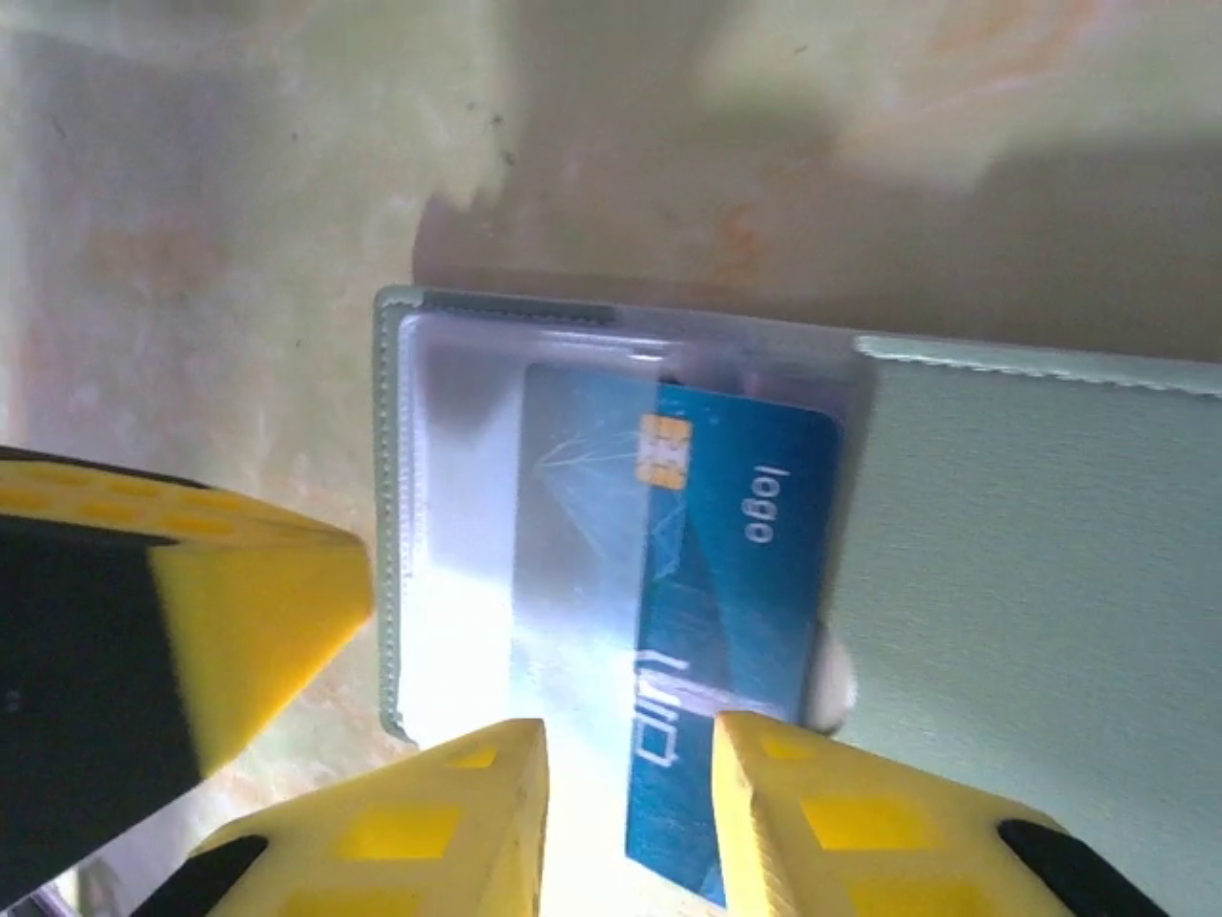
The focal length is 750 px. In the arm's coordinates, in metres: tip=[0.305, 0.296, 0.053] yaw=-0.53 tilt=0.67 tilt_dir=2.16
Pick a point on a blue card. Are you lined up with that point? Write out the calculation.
Blue card: pixel (745, 575)
Spot straight below the gripper: (734, 669)
Offset right in the image ≈ 0.003 m
Offset up in the image ≈ 0.015 m
Image right, in the arm's axes = (cos(yaw), sin(yaw)) = (cos(-0.53), sin(-0.53)) = (0.863, -0.506)
Image up, in the arm's axes = (-sin(yaw), cos(yaw)) = (0.506, 0.863)
Move = offset right × image right + offset up × image up = 0.003 × (0.863, -0.506) + 0.015 × (0.506, 0.863) = (0.010, 0.011) m
Goal = tip + move = (0.305, 0.296) + (0.010, 0.011) = (0.315, 0.307) m
Length of the move = √(0.010² + 0.011²) = 0.015 m
Lined up (within 0.02 m)? 0.015 < 0.02, so yes
